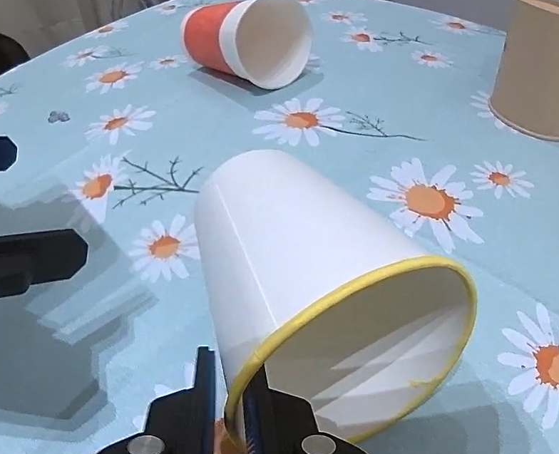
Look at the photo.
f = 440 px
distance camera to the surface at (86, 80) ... 37 centimeters
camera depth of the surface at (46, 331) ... 17 centimeters
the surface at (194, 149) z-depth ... 26 centimeters
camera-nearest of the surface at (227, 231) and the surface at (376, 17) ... The surface at (227, 231)
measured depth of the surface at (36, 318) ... 17 centimeters
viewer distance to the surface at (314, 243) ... 11 centimeters
